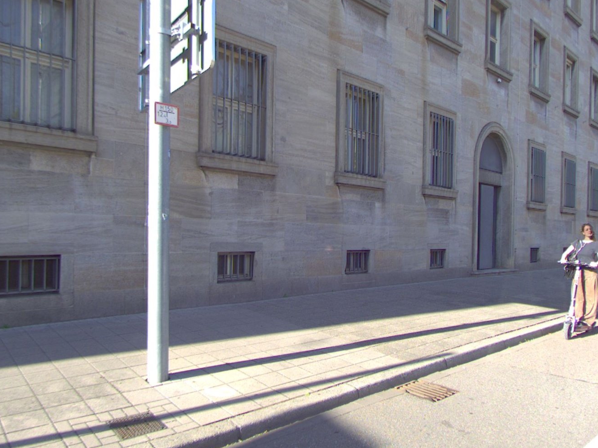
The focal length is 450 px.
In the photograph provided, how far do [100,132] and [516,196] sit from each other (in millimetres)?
13797

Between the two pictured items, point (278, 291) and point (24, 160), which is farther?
point (278, 291)

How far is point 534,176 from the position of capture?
16604mm

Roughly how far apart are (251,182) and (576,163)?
1687cm

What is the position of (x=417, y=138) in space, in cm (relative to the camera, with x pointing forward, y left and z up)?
(1190, -311, 214)

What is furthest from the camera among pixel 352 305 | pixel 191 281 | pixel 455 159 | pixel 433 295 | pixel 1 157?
pixel 455 159

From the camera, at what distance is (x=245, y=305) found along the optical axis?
25.3 feet

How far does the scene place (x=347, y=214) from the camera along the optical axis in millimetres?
10112

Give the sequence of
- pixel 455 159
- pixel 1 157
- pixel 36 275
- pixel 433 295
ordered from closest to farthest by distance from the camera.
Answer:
pixel 1 157 → pixel 36 275 → pixel 433 295 → pixel 455 159

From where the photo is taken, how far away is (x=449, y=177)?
13.0m

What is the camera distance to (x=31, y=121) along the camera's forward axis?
6028 mm

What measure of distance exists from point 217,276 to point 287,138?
299cm

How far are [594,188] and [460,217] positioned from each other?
12007 mm

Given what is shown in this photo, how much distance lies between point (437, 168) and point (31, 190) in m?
10.5

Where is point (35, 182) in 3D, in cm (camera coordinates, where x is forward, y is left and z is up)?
(601, 356, 54)

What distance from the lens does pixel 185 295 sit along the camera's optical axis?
7412 mm

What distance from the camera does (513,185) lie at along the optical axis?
51.2 feet

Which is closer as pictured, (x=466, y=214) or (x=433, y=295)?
(x=433, y=295)

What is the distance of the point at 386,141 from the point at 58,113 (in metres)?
7.26

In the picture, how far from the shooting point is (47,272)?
6.21 m

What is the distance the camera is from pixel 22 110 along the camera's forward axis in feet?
20.2

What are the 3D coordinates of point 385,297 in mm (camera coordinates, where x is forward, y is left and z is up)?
(9051, -1739, -1435)

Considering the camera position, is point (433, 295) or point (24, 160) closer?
point (24, 160)
